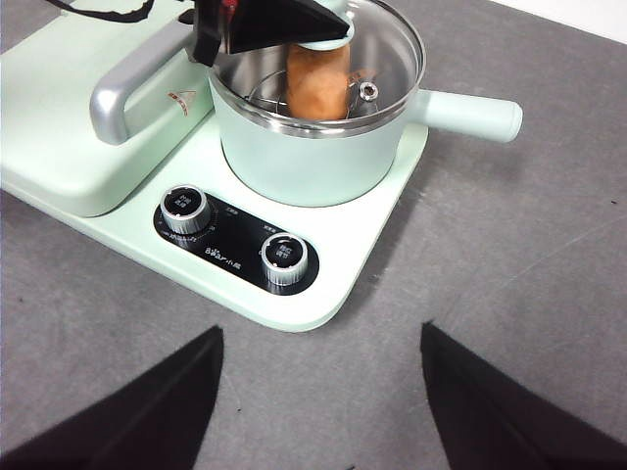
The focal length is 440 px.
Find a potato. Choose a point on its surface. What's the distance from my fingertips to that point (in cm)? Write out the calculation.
Where the fingertips would meet: at (324, 339), depth ~ 12.3 cm
Potato: at (318, 82), depth ~ 31.8 cm
Forward = object depth - fingertip depth = 31.8 - 12.3 = 19.5 cm
Right of the fingertips ~ -0.3 cm
Down from the fingertips ~ -13.8 cm
Total distance = sqrt(forward**2 + right**2 + down**2) = sqrt(19.5**2 + (-0.3)**2 + (-13.8)**2) = 23.9 cm
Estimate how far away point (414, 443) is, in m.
0.320
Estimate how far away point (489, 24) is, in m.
0.605
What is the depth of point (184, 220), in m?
0.319
